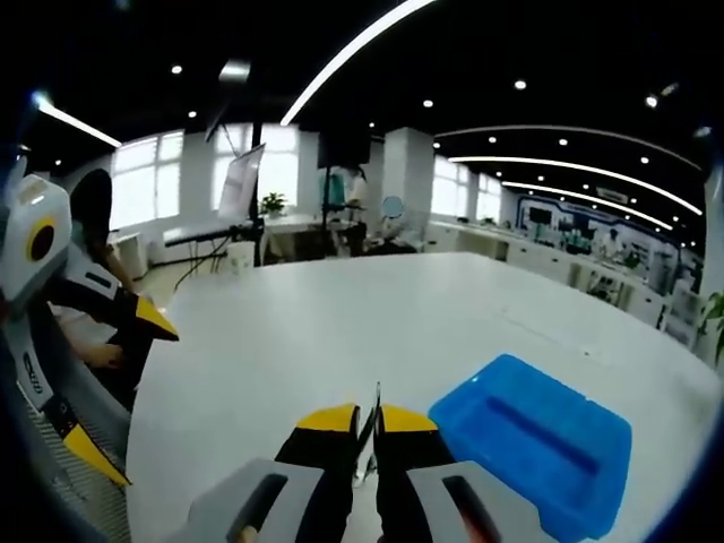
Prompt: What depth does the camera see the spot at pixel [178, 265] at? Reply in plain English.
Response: The depth of the spot at pixel [178, 265] is 331 cm.

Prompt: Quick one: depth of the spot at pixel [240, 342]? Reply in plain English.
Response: The spot at pixel [240, 342] has a depth from the camera of 28 cm.

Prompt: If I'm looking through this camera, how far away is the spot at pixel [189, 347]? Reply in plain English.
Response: As far as I can tell, the spot at pixel [189, 347] is 25 cm from the camera.

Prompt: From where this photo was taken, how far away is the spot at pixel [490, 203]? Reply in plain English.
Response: The spot at pixel [490, 203] sits 533 cm from the camera.

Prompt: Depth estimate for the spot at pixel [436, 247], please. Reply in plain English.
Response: The picture puts the spot at pixel [436, 247] at a depth of 337 cm.

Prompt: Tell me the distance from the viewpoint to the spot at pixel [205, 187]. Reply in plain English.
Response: The picture puts the spot at pixel [205, 187] at a depth of 323 cm.

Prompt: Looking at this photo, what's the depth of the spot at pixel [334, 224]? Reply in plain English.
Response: The distance between the lens and the spot at pixel [334, 224] is 213 cm.

